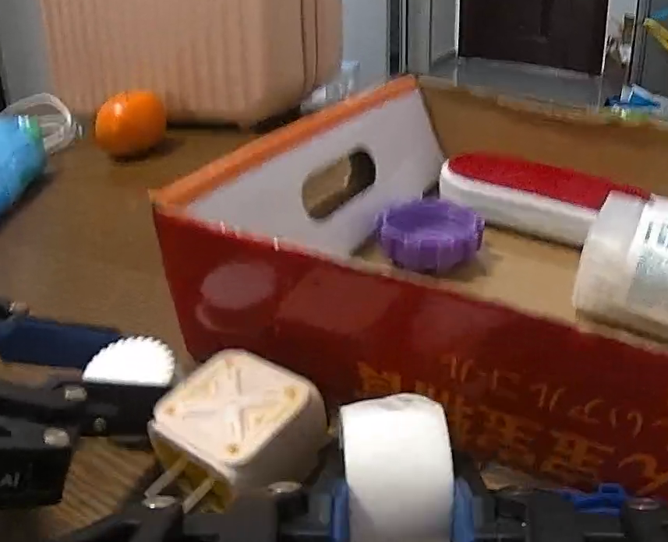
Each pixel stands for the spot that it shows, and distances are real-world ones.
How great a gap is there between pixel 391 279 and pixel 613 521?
0.086 meters

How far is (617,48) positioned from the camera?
135.78 inches

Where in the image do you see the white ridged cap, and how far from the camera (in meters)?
(131, 364), 0.194 meters

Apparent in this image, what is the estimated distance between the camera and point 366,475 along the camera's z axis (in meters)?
0.110

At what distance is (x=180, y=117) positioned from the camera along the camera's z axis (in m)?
0.520

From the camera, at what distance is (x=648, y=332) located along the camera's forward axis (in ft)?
0.721

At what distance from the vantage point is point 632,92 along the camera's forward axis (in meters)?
2.446

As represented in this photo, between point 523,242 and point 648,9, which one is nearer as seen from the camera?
point 523,242

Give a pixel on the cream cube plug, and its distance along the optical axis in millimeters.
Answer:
(240, 428), 158 millimeters

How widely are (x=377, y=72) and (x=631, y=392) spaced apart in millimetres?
3374

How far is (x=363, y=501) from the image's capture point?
0.358 ft

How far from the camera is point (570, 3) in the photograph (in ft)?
12.586

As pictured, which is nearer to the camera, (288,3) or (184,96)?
(288,3)

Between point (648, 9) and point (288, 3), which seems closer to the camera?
point (288, 3)

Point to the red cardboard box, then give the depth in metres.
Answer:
(556, 389), 0.141 metres

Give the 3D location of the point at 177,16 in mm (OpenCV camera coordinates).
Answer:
(-141, -223, 460)

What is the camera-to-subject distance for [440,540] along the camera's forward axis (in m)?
0.111

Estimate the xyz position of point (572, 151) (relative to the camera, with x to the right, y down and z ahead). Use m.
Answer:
(0.138, -0.073, 0.316)

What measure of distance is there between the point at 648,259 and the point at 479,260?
9.2cm

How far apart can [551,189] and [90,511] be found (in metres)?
0.268

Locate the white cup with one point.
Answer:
(397,479)
